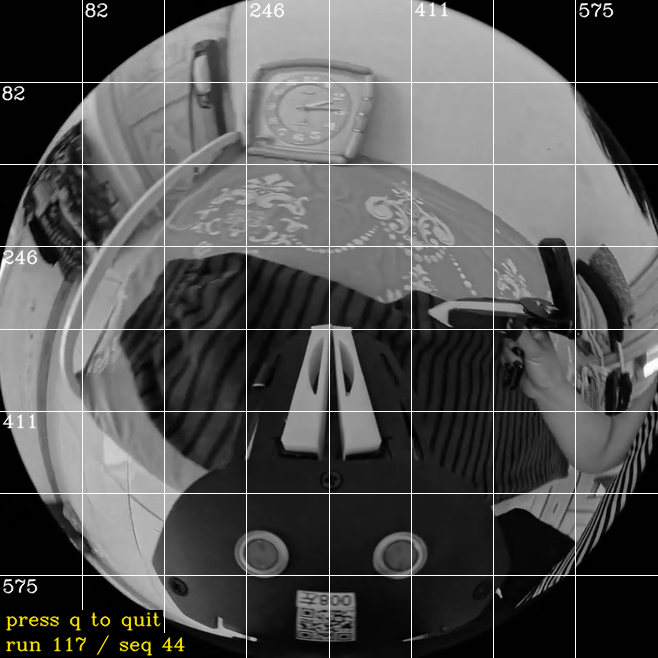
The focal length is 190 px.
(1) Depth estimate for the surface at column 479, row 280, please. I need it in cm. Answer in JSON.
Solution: {"estimate_cm": 42.0}
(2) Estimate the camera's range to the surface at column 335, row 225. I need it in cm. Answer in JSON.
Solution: {"estimate_cm": 39.4}
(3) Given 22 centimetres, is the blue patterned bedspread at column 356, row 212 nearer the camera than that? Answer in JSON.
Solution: {"estimate": false}
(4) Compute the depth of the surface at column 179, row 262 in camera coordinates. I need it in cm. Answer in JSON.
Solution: {"estimate_cm": 23.8}
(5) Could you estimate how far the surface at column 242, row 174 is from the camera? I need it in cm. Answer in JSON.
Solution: {"estimate_cm": 42.5}
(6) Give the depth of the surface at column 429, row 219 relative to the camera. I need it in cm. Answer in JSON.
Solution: {"estimate_cm": 46.0}
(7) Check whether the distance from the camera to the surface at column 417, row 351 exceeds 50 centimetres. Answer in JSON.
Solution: {"estimate": false}
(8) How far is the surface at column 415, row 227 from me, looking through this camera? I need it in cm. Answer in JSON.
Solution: {"estimate_cm": 43.5}
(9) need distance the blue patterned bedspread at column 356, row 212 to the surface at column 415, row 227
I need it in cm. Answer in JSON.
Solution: {"estimate_cm": 16.0}
